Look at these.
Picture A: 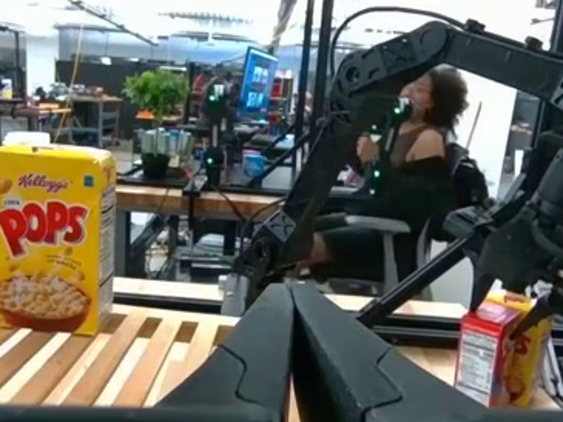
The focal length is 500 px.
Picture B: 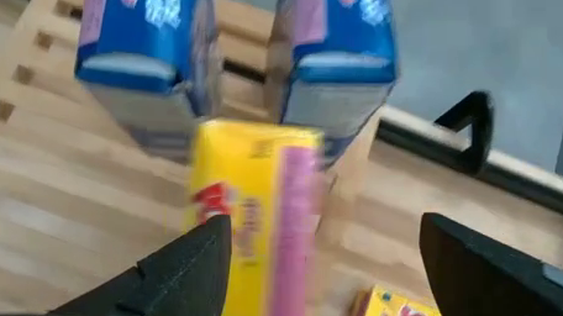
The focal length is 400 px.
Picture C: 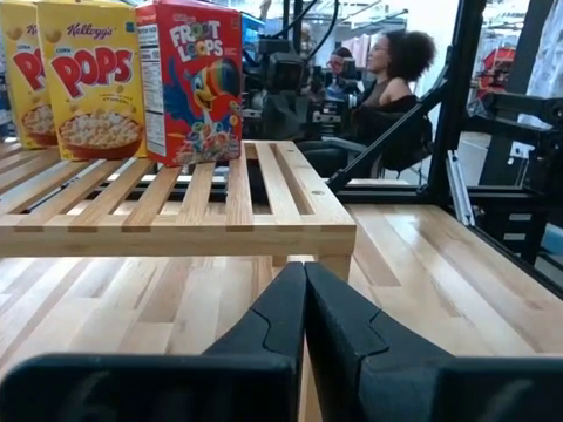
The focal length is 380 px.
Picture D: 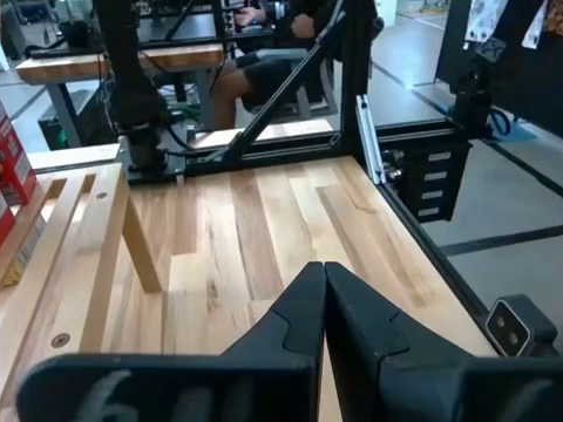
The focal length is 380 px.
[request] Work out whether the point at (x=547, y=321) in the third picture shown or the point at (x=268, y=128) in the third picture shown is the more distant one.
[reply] The point at (x=268, y=128) in the third picture shown.
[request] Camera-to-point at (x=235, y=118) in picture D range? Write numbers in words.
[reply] One hundred ninety-five centimetres.
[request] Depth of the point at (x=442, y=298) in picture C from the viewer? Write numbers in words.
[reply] Forty-six centimetres.
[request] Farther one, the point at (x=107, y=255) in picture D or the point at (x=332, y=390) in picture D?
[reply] The point at (x=332, y=390) in picture D.
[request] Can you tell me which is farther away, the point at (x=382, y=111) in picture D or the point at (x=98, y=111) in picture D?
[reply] The point at (x=382, y=111) in picture D.
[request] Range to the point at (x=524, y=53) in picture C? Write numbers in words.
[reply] Three hundred forty-two centimetres.
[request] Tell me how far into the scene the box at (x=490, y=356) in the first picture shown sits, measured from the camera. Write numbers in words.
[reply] Fifty-five centimetres.
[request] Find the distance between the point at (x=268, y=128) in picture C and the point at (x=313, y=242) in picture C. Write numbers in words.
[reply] Thirty-seven centimetres.
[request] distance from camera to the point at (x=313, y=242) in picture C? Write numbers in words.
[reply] Twenty-one centimetres.
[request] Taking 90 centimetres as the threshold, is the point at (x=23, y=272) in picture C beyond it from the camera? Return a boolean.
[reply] False
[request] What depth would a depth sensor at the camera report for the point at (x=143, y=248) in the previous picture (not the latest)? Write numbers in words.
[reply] Twenty centimetres.
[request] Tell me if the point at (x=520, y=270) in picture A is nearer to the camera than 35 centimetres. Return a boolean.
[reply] False
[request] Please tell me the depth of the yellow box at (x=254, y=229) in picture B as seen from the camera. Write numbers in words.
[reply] Twelve centimetres.
